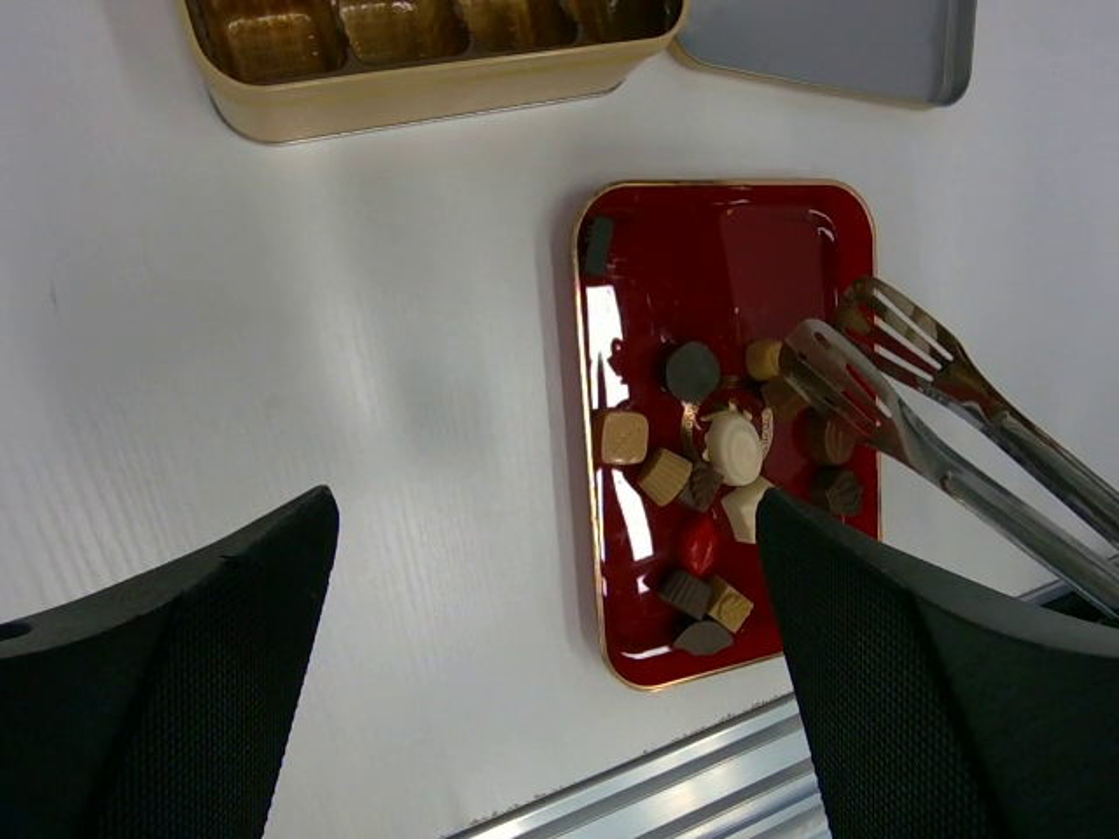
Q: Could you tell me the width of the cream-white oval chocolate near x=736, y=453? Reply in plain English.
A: The breadth of the cream-white oval chocolate near x=736, y=453 is about 27 mm.
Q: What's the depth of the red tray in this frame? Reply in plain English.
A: From the lens, the red tray is about 341 mm away.
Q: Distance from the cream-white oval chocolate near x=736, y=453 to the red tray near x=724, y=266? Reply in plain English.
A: Going straight from the red tray near x=724, y=266 to the cream-white oval chocolate near x=736, y=453 covers 93 mm.
